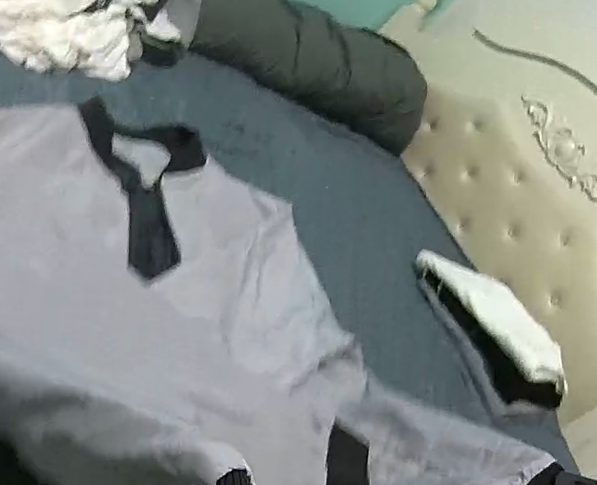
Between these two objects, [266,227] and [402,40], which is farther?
[402,40]

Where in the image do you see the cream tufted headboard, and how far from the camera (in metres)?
[542,202], 1.108 metres

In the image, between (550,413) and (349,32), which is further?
(349,32)

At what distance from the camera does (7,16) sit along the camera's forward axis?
0.56 meters

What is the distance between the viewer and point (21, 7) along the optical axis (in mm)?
577

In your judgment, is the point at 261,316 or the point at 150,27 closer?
the point at 261,316

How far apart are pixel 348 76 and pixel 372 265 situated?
21.52 inches

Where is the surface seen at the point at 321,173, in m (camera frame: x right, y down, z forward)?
(0.047, -0.138, 0.998)

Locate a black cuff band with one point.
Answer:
(347, 465)

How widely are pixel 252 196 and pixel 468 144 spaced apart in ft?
2.79

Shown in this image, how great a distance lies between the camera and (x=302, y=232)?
759 millimetres

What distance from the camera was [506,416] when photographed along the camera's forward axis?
0.75 meters

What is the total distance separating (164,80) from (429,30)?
0.99 metres

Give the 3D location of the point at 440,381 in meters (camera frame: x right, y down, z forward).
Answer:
(0.219, 0.200, 0.731)

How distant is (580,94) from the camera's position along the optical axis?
1.09 metres

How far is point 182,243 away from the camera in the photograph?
49.7cm

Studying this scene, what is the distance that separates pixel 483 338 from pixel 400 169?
24.65 inches

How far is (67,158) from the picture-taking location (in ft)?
1.48

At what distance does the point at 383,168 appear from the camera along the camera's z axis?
125.8 cm

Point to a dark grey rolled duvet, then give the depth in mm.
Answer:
(295, 38), 1117 mm

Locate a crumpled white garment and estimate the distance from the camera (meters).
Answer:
(57, 5), 0.622 meters
